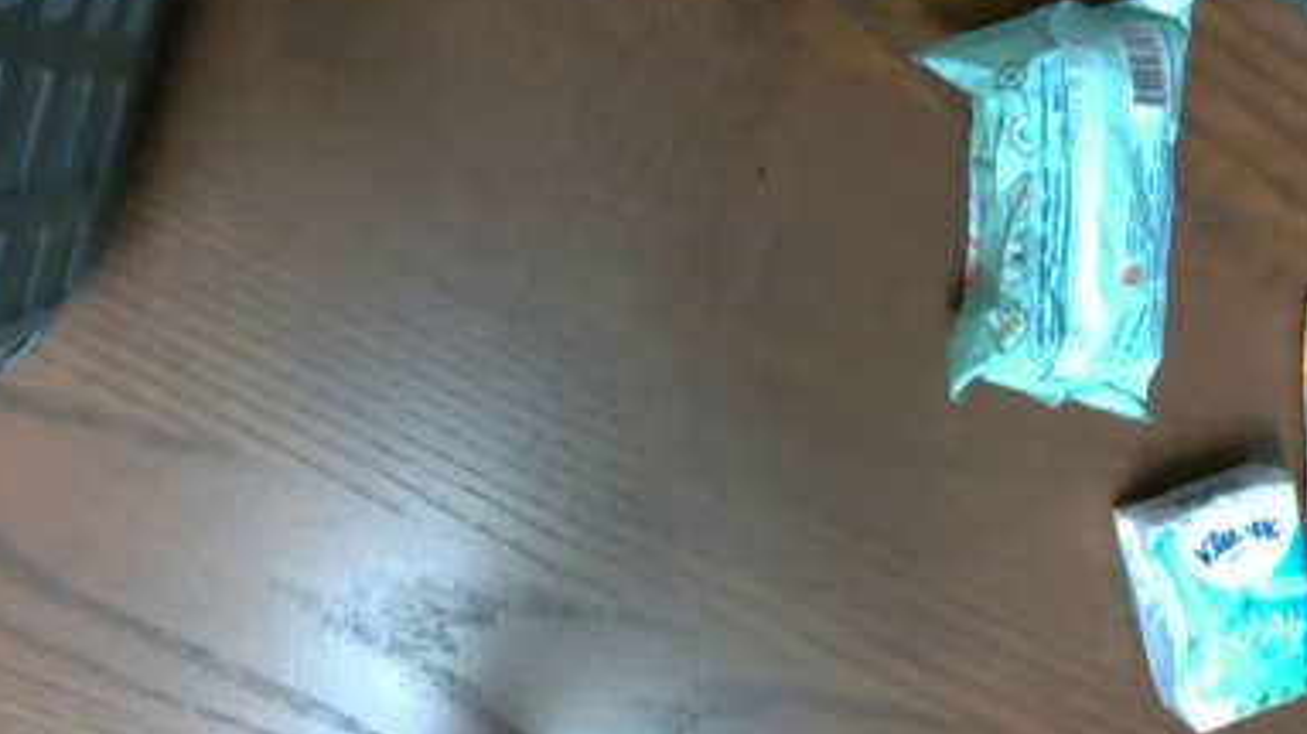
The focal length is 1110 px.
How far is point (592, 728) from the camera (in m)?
0.369
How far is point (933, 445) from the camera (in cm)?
35.7
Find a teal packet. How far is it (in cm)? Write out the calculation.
Pixel: (1073, 73)
Endpoints: (1024, 391), (1059, 3)
Size in the image = sqrt((1059 - 1024)**2 + (391 - 3)**2) = 390 px
Physical size ~ 10.8 cm
Depth = focal length * physical size / size in the image = 1110 * 10.8 / 390 = 30.7 cm
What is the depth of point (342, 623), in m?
0.355
